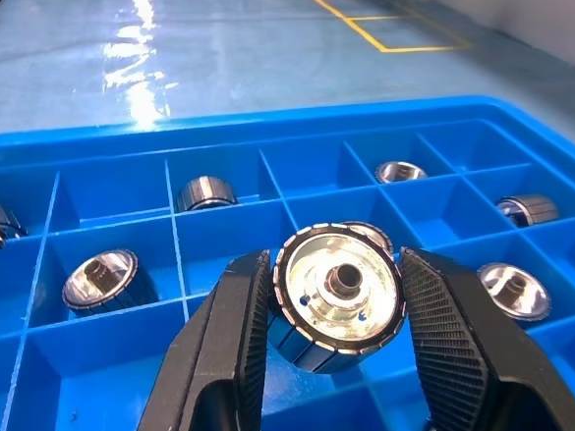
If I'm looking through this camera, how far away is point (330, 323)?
8.8 cm.
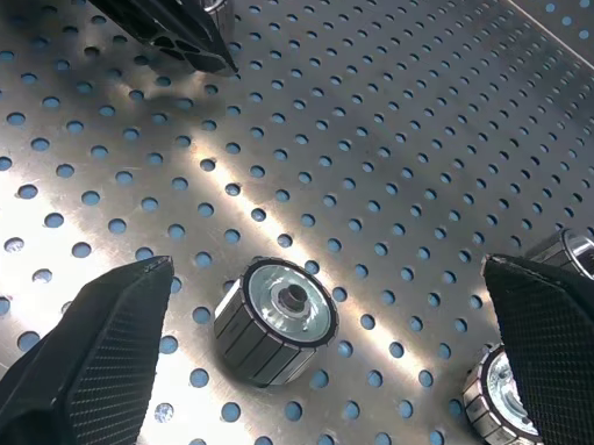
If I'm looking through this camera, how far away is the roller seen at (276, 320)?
14.3 cm.
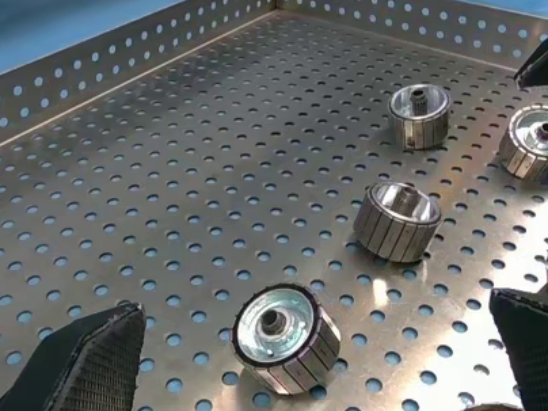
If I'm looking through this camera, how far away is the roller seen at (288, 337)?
19.8 cm.
